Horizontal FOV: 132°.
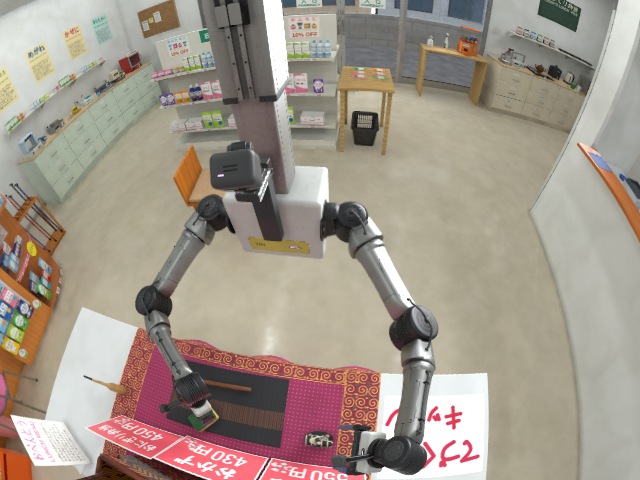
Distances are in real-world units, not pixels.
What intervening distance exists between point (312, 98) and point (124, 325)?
2649mm

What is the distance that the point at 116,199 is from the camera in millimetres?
2635

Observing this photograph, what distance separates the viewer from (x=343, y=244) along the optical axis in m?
2.10

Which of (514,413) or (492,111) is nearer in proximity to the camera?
(514,413)

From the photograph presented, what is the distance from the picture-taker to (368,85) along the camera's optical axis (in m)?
2.26

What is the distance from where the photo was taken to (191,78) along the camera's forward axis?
2554mm

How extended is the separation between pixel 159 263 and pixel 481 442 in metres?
2.41

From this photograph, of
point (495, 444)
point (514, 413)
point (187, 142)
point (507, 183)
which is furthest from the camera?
point (187, 142)

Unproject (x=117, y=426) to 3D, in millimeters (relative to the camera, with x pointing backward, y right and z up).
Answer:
(-649, -726, -668)

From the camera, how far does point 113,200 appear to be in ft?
8.63

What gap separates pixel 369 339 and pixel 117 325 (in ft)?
4.63

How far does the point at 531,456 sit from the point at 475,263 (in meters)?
1.51

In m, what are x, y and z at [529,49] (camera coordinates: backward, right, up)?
(-2.967, 3.549, 3.227)

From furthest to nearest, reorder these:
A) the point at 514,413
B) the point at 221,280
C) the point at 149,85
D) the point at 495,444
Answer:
the point at 149,85 → the point at 221,280 → the point at 514,413 → the point at 495,444

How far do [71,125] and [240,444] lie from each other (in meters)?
4.37

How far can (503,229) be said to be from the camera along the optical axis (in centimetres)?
212.1

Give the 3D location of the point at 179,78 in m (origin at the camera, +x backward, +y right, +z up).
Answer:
(-2.549, -1.618, 1.860)

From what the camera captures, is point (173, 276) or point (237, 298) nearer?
point (173, 276)

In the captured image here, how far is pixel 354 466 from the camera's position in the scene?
45.0 centimetres

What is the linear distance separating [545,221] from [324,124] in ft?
7.75

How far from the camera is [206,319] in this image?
1.76 m

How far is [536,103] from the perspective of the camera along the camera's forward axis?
125.51 inches

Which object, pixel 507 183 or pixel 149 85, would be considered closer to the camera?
pixel 507 183
